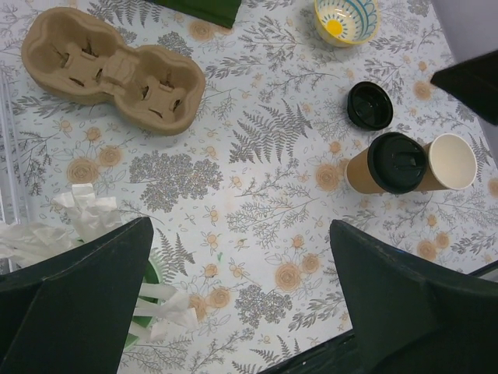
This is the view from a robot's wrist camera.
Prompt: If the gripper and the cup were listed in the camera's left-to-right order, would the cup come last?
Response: yes

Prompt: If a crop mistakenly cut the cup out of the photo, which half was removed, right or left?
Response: right

